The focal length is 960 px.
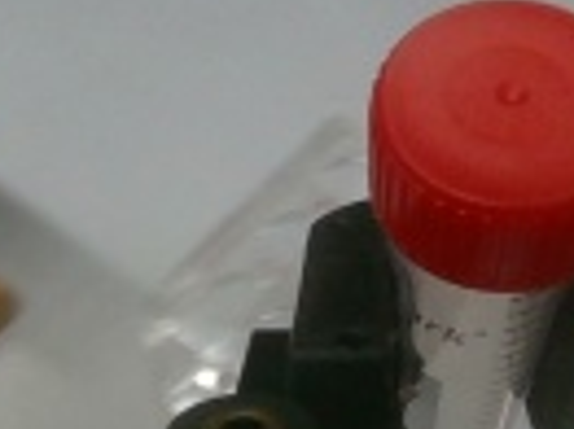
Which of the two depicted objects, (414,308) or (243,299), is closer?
(414,308)

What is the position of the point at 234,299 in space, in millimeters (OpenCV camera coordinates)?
(-11, 20, 220)

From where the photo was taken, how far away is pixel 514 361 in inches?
3.47

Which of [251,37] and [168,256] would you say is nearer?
[168,256]

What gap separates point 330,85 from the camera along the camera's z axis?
0.374 meters

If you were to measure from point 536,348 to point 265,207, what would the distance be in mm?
150

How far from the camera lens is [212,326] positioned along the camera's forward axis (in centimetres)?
21.6

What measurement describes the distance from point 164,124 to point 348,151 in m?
0.123

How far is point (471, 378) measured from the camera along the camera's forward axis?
9.0 centimetres

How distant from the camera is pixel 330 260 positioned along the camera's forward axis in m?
0.089

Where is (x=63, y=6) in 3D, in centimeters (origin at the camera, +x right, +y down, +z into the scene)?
(-9.0, -8.5, 40.2)

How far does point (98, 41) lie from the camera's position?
38.7 centimetres

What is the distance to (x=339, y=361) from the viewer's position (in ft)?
0.243

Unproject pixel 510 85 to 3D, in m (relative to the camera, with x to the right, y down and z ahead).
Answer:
(0.016, -0.009, 0.069)

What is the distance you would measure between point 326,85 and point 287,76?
0.63 inches

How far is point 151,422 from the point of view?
27.7 centimetres

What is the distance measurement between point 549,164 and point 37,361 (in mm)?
247

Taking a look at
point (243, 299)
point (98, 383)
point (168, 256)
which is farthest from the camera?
point (168, 256)

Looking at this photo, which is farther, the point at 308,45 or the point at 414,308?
the point at 308,45

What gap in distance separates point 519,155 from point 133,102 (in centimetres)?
31.0

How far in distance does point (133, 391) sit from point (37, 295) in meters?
0.048

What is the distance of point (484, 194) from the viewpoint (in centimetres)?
6.6

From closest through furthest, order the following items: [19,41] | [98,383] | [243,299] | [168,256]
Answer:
[243,299] < [98,383] < [168,256] < [19,41]
